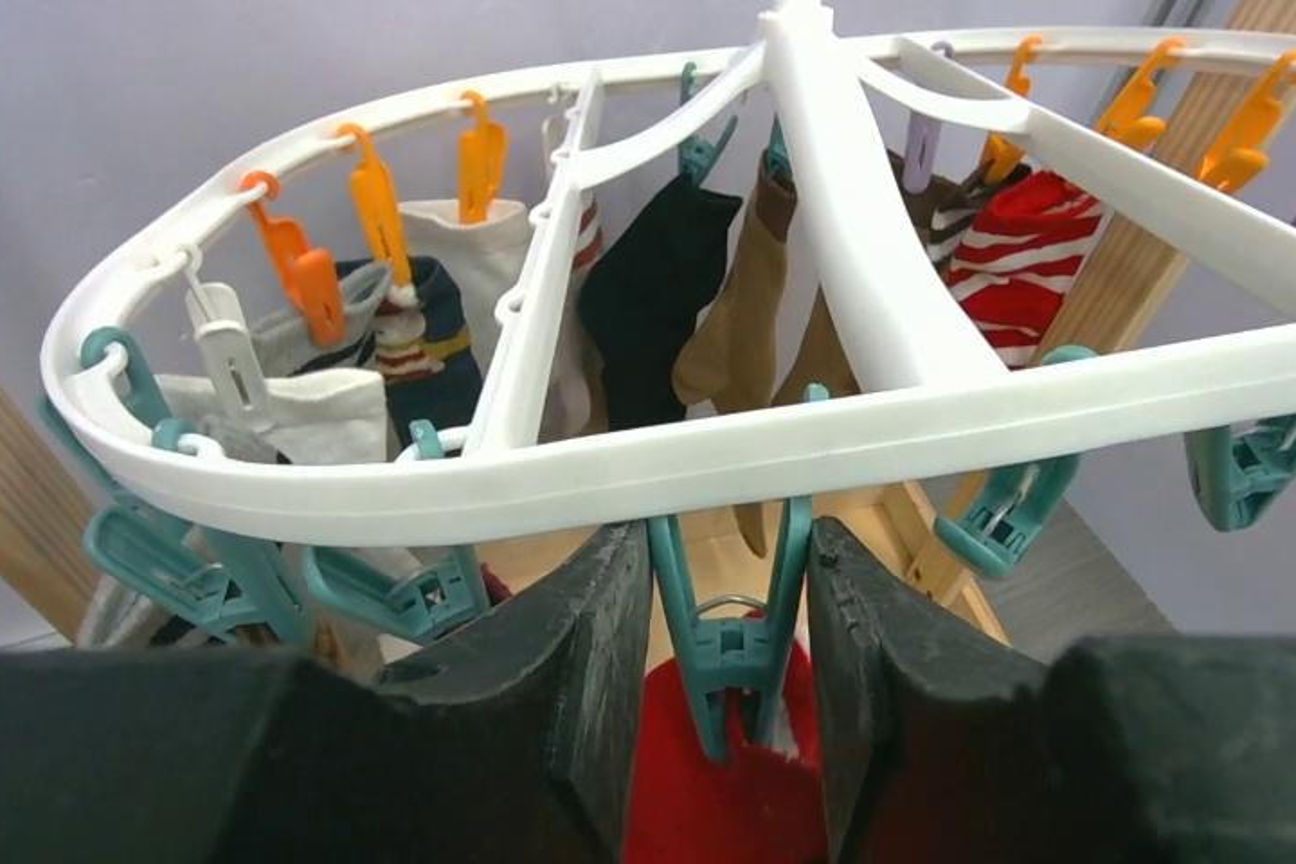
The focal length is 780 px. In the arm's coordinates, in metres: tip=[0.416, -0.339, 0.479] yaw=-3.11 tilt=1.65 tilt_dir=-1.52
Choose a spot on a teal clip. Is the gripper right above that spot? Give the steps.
Teal clip: at (733, 657)
Where the gripper would land: (726, 530)
Error right in the picture: about 0.003 m
Error up in the picture: about -0.019 m
Picture right, in the arm's axes = (cos(yaw), sin(yaw)) = (cos(-3.11), sin(-3.11)) = (-1.000, -0.032)
Picture up, in the arm's axes = (-sin(yaw), cos(yaw)) = (0.032, -1.000)
Move = error right * picture right + error up * picture up = 0.003 * (-1.000, -0.032) + (-0.019) * (0.032, -1.000) = (-0.004, 0.019) m
Goal = tip + move = (0.416, -0.339) + (-0.004, 0.019) = (0.412, -0.320) m
Length of the move = sqrt((-0.004)^2 + 0.019^2) = 0.019 m
Lined up (within 0.02 m)? 0.019 < 0.02, so yes
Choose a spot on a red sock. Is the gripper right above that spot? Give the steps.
Red sock: at (733, 792)
Where the gripper would land: (726, 530)
Error right in the picture: about 0.008 m
Error up in the picture: about -0.033 m
Picture right, in the arm's axes = (cos(yaw), sin(yaw)) = (cos(-3.11), sin(-3.11)) = (-1.000, -0.032)
Picture up, in the arm's axes = (-sin(yaw), cos(yaw)) = (0.032, -1.000)
Move = error right * picture right + error up * picture up = 0.008 * (-1.000, -0.032) + (-0.033) * (0.032, -1.000) = (-0.009, 0.033) m
Goal = tip + move = (0.416, -0.339) + (-0.009, 0.033) = (0.407, -0.306) m
Length of the move = sqrt((-0.009)^2 + 0.033^2) = 0.034 m
Lined up (within 0.02 m)? 0.034 >= 0.02, so no
